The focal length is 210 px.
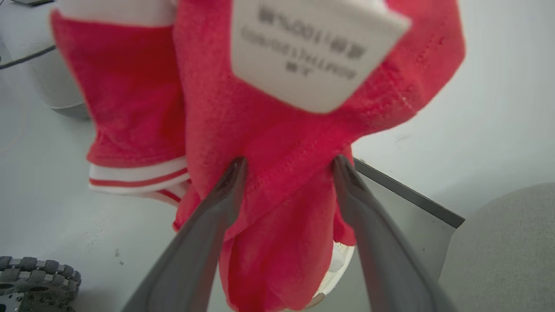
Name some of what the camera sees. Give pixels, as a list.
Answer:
- held garment [269, 173]
- tag [312, 56]

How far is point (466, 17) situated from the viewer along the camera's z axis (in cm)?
37.3
